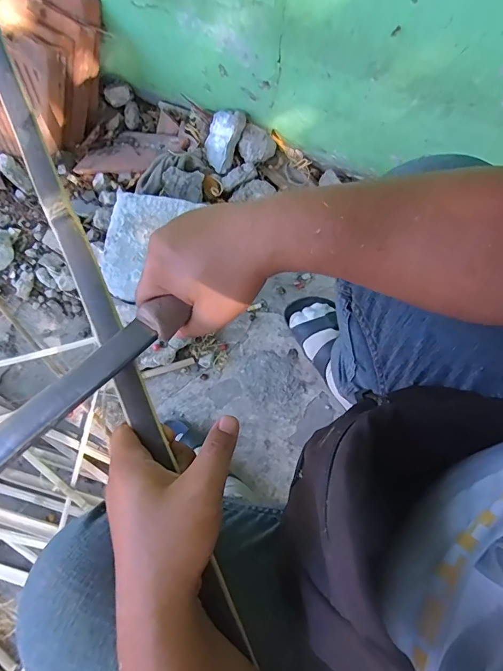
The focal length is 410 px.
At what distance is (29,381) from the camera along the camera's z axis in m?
0.804

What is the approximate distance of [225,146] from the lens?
2.542ft

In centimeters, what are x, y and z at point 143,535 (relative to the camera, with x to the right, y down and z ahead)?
(-6.5, 12.0, 24.4)

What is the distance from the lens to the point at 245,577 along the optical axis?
313 millimetres

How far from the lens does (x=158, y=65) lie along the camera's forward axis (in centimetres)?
75.5

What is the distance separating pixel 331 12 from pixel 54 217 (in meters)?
0.460

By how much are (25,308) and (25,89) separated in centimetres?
40.1

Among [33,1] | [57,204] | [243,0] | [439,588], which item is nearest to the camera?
[439,588]

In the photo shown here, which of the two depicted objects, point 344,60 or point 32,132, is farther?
point 344,60

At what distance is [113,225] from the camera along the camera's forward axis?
2.443ft

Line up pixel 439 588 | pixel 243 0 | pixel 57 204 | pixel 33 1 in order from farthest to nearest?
pixel 33 1
pixel 243 0
pixel 57 204
pixel 439 588

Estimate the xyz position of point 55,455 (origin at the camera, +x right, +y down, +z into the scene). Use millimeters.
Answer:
(-359, 220, 744)

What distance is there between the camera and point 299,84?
2.131ft

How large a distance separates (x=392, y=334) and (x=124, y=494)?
0.262 metres

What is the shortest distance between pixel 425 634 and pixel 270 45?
716 millimetres

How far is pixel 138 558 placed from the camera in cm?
23.9

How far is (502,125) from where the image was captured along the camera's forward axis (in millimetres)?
565

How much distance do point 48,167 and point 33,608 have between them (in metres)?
0.328

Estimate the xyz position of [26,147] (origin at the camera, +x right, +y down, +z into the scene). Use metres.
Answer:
(-0.185, -0.155, 0.335)

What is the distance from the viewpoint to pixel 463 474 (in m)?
0.289

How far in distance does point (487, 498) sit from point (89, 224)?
807 mm

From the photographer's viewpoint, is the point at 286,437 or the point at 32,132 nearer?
the point at 32,132

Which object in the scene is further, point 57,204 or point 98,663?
point 57,204
